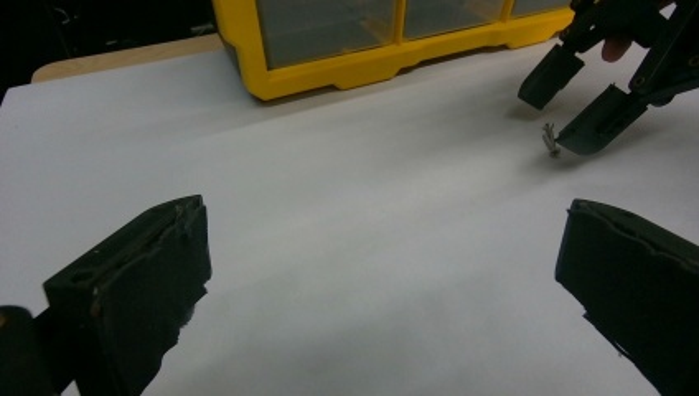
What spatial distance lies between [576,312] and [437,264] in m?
0.067

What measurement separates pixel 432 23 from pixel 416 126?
0.112 metres

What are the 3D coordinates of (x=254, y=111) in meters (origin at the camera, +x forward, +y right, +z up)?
(0.283, -0.075, 0.069)

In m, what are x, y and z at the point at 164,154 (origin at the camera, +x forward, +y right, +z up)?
(0.247, -0.129, 0.031)

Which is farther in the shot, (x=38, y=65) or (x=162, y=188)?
(x=38, y=65)

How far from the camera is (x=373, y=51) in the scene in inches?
11.76

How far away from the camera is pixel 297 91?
0.286 meters

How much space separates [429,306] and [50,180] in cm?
24.7

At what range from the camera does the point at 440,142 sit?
25.7 centimetres

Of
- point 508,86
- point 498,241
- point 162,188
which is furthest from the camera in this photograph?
point 508,86

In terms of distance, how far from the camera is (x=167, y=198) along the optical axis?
21.8 centimetres

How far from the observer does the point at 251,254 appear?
191 millimetres

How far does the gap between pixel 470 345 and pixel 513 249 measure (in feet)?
0.204

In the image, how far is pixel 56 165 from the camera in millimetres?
239

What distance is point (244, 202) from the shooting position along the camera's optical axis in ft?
0.711

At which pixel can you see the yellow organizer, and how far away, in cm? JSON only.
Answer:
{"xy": [330, 78], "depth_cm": 29.1}

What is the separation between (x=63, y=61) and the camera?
377 millimetres

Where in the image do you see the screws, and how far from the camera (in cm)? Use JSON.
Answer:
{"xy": [549, 139], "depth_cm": 25.3}

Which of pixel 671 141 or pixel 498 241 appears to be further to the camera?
pixel 671 141
